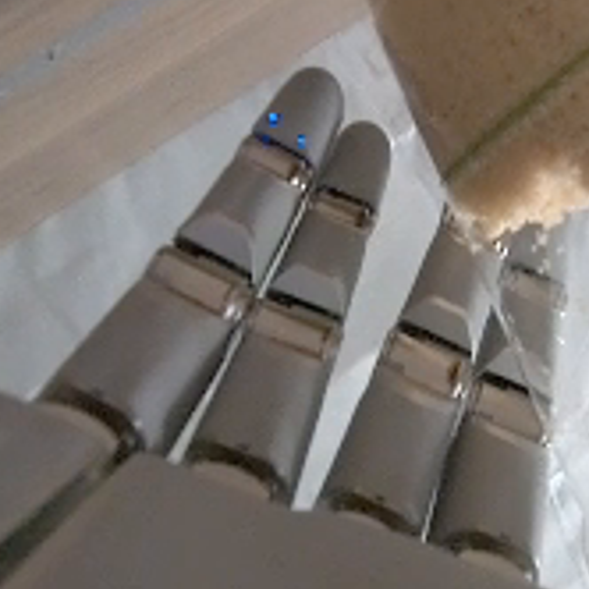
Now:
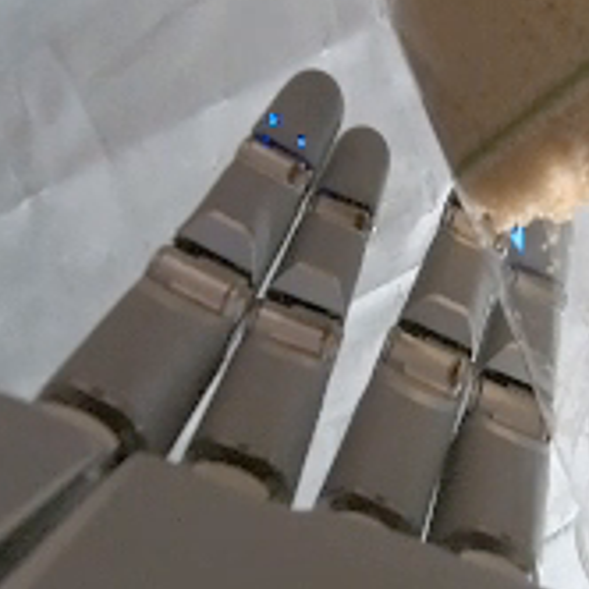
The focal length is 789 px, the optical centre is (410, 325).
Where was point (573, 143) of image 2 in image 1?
moved
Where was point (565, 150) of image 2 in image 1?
moved
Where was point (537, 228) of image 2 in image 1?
moved
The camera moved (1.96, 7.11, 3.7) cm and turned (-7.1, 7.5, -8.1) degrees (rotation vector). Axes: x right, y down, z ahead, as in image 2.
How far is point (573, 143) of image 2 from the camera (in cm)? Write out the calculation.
Match in image 1: it moved, so can't triangulate
Depth by eye: about 10.6 cm
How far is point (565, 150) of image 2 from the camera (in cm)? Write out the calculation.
Match in image 1: it moved, so can't triangulate
Depth by eye: about 10.6 cm
